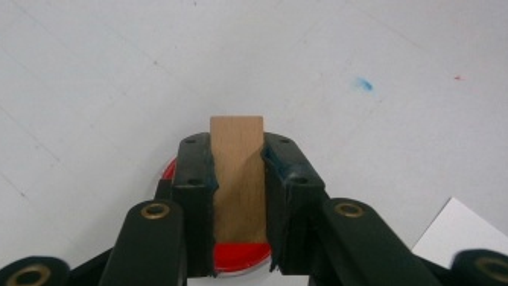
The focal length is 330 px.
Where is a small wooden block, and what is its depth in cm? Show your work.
Position in the image: (236, 131)
Opposite edges: (236, 118), (240, 243)
Size in the image = sqrt((240 - 236)^2 + (243 - 118)^2) = 125 px
True size: about 3.9 cm
Distance = focal length * true size / size in the image = 330 * 3.9 / 125 = 10.3 cm
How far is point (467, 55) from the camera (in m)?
0.21
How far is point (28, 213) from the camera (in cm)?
20.0
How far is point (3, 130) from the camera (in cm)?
21.4
